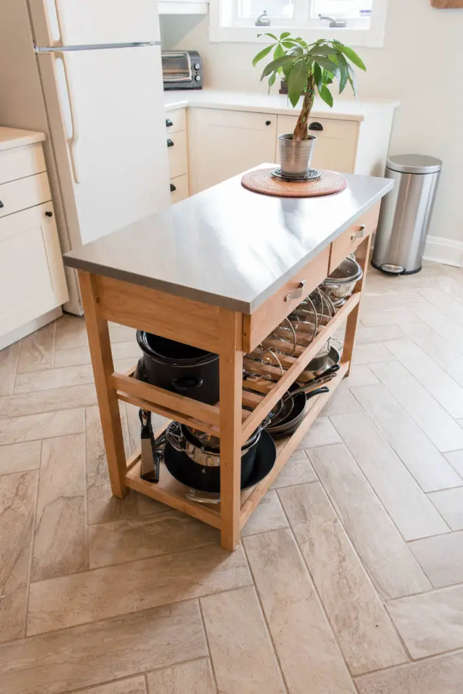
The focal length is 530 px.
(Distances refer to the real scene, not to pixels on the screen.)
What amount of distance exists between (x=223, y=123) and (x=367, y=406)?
2.00m

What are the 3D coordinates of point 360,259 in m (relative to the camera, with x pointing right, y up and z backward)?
(0.53, 0.36, -2.16)

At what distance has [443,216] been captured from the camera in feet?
11.3

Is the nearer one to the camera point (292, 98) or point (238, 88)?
point (292, 98)

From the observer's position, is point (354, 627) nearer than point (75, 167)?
Yes

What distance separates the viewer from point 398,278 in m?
3.33

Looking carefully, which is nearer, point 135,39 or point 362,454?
point 362,454

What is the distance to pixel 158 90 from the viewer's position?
111 inches

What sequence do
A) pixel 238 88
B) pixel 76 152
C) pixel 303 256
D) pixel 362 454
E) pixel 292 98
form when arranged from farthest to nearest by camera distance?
pixel 238 88, pixel 76 152, pixel 362 454, pixel 292 98, pixel 303 256

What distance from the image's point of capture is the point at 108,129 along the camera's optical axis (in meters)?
2.57

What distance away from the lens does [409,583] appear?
1.51m

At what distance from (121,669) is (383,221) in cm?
283

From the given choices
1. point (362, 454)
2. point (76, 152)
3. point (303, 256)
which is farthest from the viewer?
point (76, 152)

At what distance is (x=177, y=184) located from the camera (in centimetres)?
349

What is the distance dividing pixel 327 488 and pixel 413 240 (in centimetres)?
200

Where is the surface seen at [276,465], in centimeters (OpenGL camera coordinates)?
(15, -39, -175)

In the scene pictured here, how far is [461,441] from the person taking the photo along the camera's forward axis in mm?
2025

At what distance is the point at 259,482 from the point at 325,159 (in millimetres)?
1973

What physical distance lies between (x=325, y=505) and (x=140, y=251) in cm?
102

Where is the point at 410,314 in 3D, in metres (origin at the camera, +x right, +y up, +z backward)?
(0.98, 0.18, -2.92)

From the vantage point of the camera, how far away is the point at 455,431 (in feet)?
6.82

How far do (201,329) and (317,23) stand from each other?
301 centimetres

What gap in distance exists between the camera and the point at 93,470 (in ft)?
6.19
